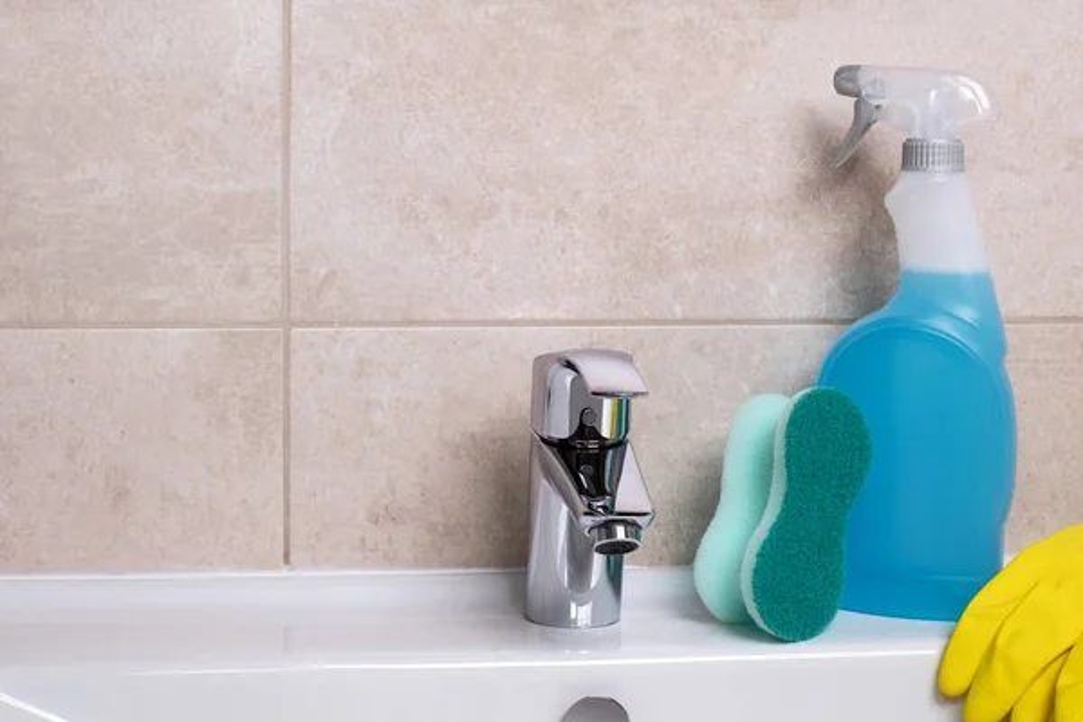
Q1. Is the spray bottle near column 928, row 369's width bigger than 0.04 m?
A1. yes

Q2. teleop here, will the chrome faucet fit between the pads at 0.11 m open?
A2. yes

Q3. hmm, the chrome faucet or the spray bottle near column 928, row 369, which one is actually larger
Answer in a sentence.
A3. Measured along its longest side, the larger of the chrome faucet and the spray bottle near column 928, row 369 is the spray bottle.

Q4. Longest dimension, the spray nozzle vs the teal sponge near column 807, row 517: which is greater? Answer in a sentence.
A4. In reality, between the spray nozzle and the teal sponge near column 807, row 517, the bigger object is the teal sponge.

